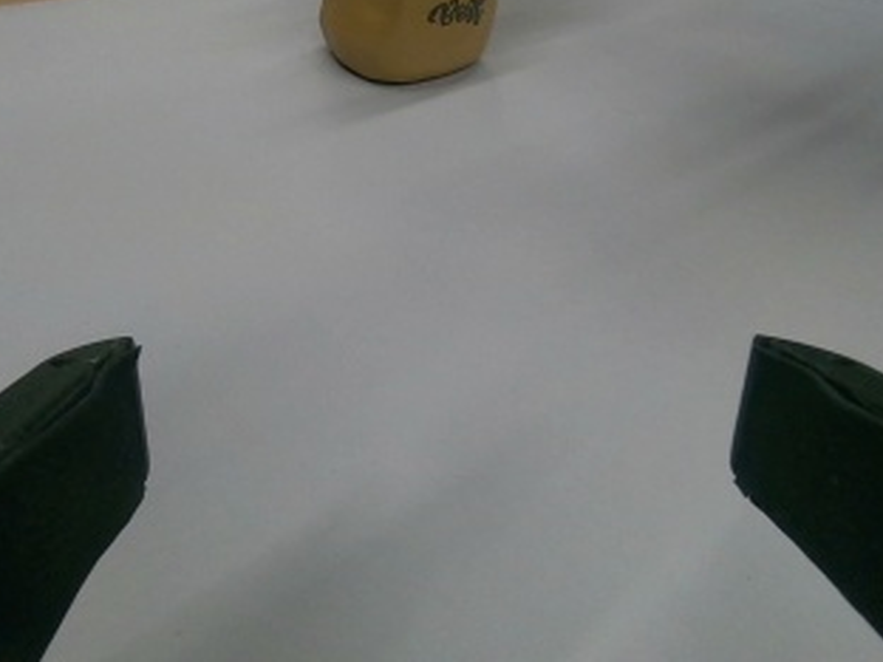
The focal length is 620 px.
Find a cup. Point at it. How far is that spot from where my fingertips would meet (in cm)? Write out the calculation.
Where the fingertips would meet: pixel (426, 363), depth ≈ 11.4 cm
Cup: pixel (411, 32), depth ≈ 27.1 cm
Ahead = object depth - fingertip depth = 27.1 - 11.4 = 15.7 cm
Right of the fingertips ≈ 0.7 cm
Down from the fingertips ≈ -13.6 cm
Total distance = √(ahead² + right² + down²) = √(15.7² + 0.7² + (-13.6)²) = 20.8 cm
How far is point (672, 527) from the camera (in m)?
0.147
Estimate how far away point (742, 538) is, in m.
0.147
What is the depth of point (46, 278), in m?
0.188
